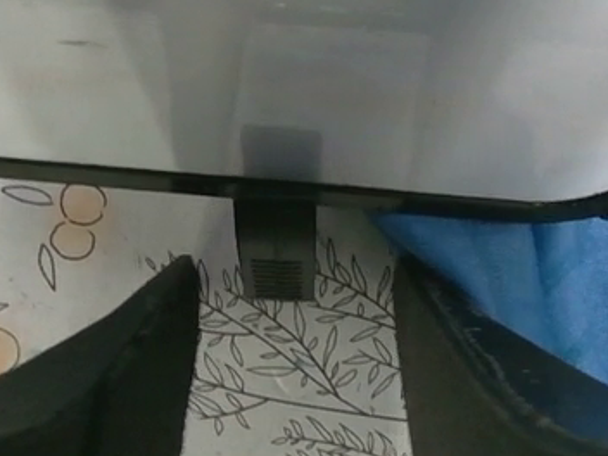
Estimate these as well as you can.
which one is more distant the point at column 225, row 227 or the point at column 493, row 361 the point at column 225, row 227
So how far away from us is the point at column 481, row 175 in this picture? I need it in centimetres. 11.4 cm
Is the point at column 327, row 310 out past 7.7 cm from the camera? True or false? true
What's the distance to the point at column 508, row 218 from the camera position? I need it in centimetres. 12.4 cm
